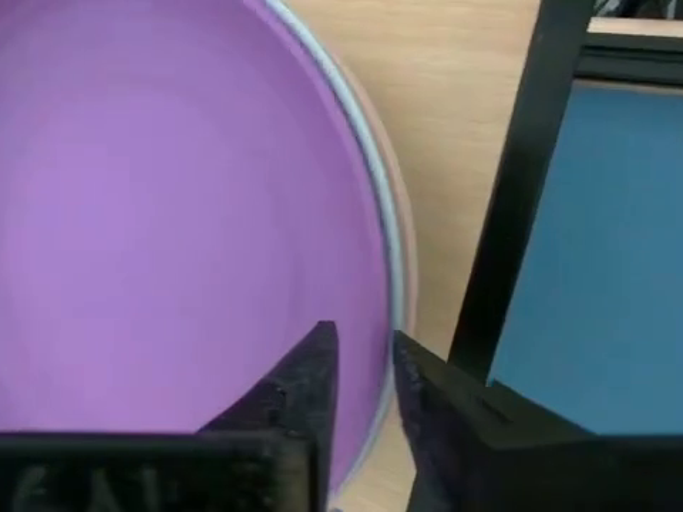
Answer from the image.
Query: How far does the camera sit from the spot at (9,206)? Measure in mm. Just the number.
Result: 181
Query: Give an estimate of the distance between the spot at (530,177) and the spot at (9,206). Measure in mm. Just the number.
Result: 195
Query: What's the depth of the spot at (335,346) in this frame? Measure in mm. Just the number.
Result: 92
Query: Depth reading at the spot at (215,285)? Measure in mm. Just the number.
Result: 166
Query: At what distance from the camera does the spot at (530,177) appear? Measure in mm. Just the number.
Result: 123
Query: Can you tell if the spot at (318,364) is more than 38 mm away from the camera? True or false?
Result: True
